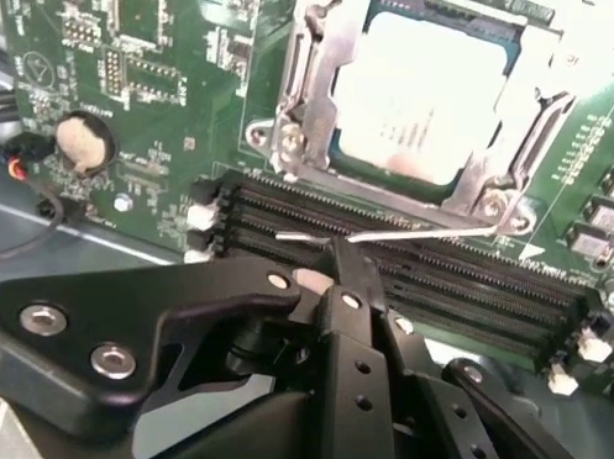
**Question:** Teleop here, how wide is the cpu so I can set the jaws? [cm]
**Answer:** About 4.7cm.

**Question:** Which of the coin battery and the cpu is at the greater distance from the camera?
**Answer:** The coin battery.

